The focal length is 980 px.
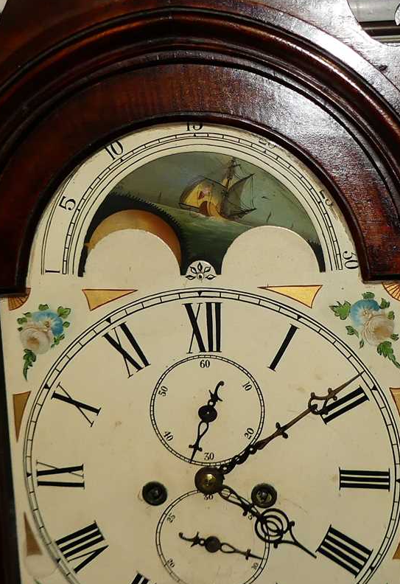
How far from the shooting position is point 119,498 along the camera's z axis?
1.14m

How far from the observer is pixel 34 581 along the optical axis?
1.16m

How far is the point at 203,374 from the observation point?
3.64 feet

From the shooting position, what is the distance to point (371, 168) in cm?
103

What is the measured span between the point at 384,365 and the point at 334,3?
1.28 feet

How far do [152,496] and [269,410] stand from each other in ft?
0.56

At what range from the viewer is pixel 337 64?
1.00 metres

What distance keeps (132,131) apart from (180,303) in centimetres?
20

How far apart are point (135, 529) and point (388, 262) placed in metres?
0.42

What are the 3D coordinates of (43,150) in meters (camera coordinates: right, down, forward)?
(-0.17, -0.16, 1.07)

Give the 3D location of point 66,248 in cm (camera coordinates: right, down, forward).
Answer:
(-15, -5, 110)

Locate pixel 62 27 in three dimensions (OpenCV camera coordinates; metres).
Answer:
(-0.14, -0.28, 1.03)

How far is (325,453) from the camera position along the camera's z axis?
1099 millimetres

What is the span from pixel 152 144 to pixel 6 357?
303mm

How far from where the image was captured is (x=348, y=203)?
104 centimetres

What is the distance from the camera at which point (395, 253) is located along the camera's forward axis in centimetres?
104

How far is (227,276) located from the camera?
1.08 meters

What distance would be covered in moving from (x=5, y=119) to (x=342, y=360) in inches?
17.8
